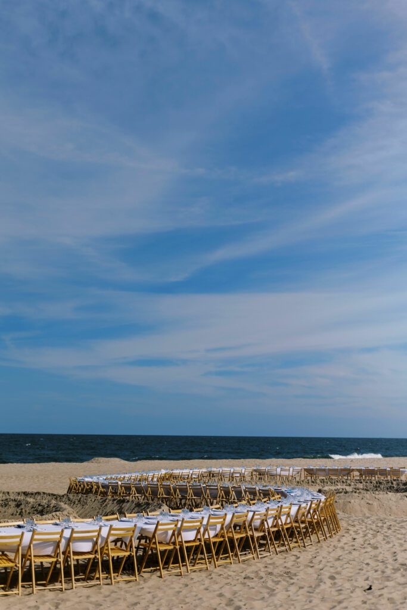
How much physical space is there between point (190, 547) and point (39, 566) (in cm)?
251

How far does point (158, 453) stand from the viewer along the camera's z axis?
232 ft

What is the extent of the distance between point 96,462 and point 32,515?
1154 inches

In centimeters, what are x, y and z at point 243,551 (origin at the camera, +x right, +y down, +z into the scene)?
(70, 434, 1025)

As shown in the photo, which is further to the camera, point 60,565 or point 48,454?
point 48,454

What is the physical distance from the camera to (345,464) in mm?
41938

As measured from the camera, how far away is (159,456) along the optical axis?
2391 inches

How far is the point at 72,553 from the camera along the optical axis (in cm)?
820

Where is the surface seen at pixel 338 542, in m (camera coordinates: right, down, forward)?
(2.60, 4.58, 11.19)

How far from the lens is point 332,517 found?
40.7ft

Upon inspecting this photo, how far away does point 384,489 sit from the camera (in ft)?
66.1

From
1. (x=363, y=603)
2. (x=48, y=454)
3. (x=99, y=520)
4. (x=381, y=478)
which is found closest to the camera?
(x=363, y=603)

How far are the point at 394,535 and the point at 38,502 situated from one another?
9338mm

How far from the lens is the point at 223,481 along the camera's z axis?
23906mm

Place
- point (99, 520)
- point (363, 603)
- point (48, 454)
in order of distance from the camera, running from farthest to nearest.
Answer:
1. point (48, 454)
2. point (99, 520)
3. point (363, 603)

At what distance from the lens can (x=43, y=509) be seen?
594 inches

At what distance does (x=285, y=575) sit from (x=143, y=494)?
9.02 m

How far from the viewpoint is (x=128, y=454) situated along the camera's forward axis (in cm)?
6925

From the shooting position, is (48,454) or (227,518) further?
(48,454)

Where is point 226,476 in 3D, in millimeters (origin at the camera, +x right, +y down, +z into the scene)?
(957, 7264, 24578)

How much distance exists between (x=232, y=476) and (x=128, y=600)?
17.1 m

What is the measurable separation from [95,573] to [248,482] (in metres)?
16.2

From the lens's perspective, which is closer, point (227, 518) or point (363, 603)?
point (363, 603)
